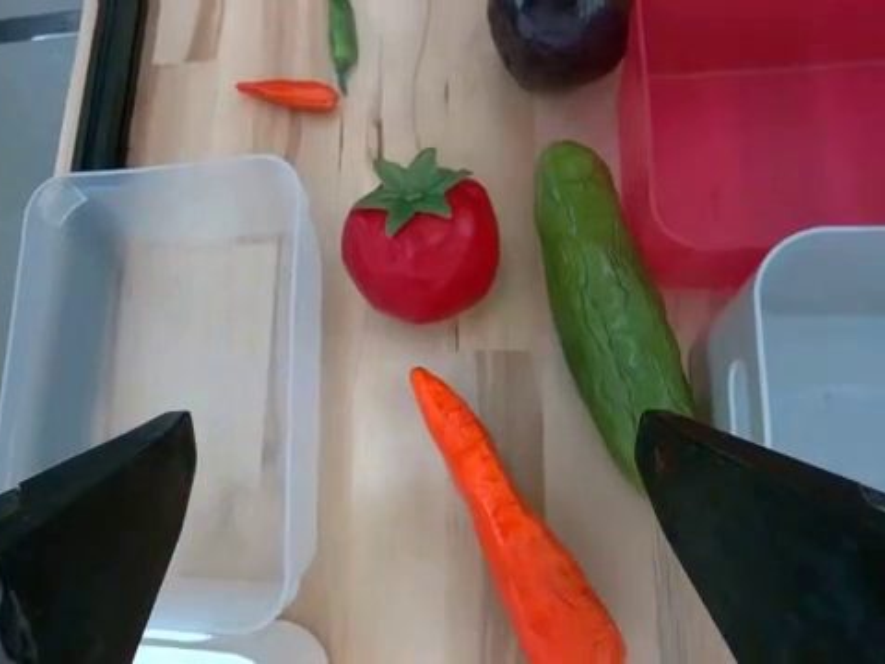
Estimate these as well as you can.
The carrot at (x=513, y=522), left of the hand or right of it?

right

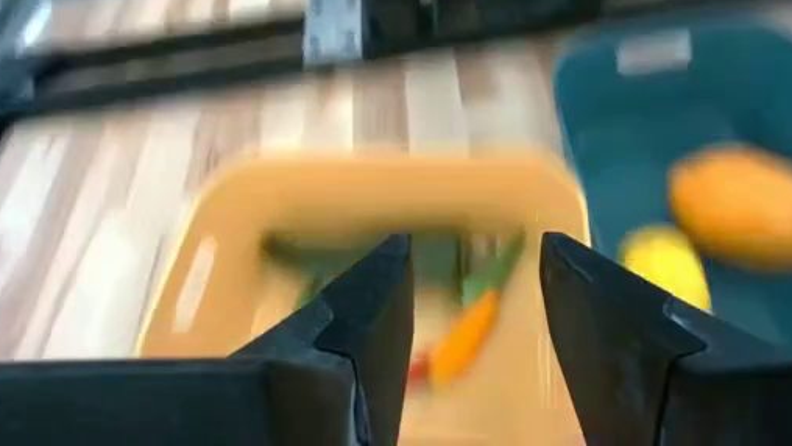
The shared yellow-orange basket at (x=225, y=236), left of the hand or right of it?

left

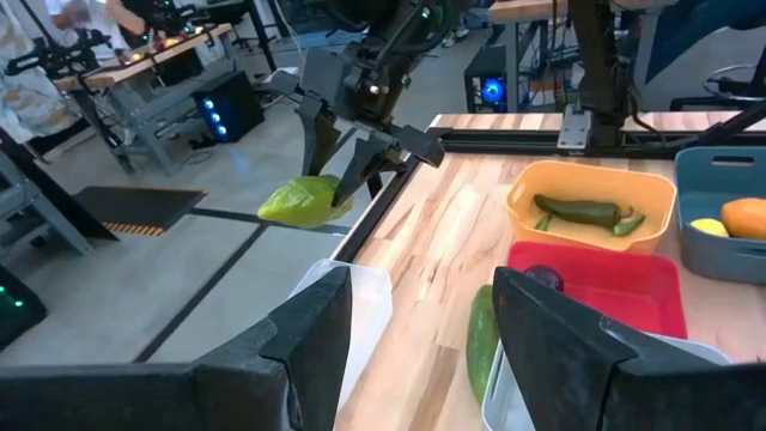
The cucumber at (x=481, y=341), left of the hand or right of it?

right

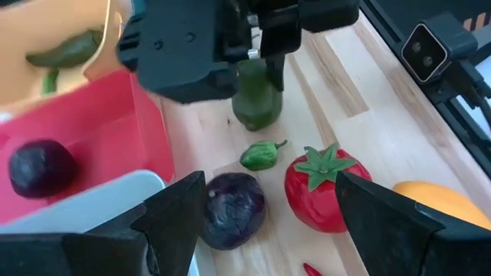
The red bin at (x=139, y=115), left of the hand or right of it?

left

